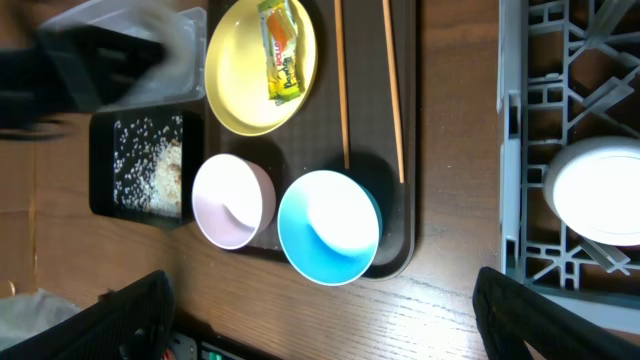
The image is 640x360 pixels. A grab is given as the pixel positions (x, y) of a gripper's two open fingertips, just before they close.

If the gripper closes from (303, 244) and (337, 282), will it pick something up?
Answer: No

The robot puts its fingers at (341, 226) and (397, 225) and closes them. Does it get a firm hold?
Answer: Yes

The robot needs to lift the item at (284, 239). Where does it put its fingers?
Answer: [[336, 223], [357, 285]]

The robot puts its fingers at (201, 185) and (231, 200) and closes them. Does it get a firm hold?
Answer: Yes

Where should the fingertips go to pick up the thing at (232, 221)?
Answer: [[255, 216], [283, 229]]

